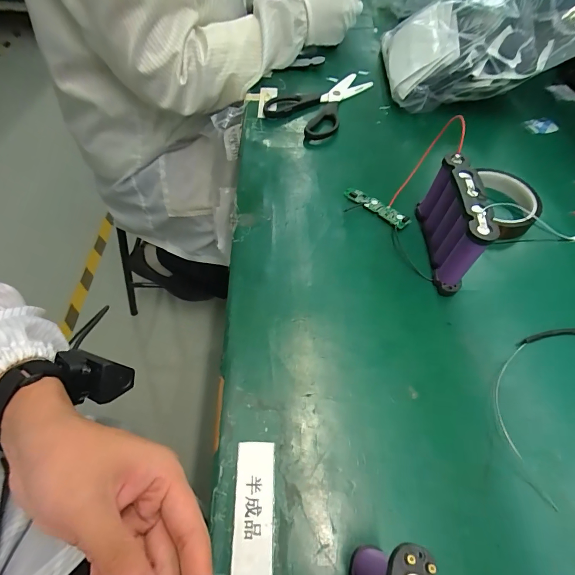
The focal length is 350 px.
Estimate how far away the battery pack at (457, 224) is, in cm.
33.6
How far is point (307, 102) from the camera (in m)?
0.502
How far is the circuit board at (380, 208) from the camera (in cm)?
39.1
